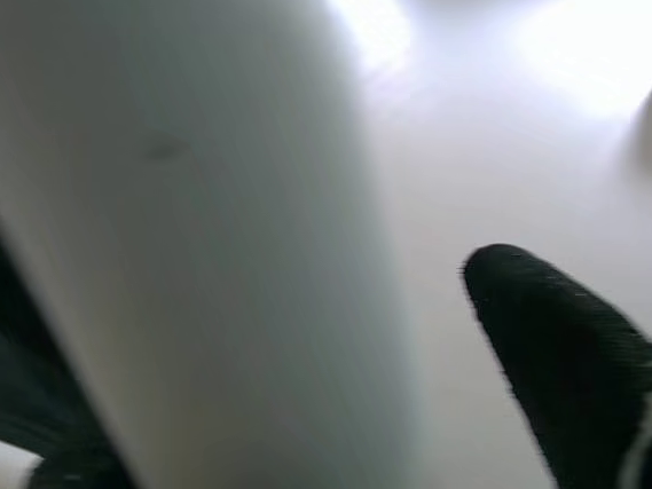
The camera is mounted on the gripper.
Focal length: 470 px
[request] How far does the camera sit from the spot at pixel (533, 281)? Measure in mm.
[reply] 80
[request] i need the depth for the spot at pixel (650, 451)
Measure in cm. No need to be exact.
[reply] 6
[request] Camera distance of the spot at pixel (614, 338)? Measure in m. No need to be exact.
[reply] 0.06
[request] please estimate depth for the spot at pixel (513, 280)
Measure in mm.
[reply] 84
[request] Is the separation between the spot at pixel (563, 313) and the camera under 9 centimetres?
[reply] Yes.
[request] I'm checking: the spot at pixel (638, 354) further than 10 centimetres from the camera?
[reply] No.
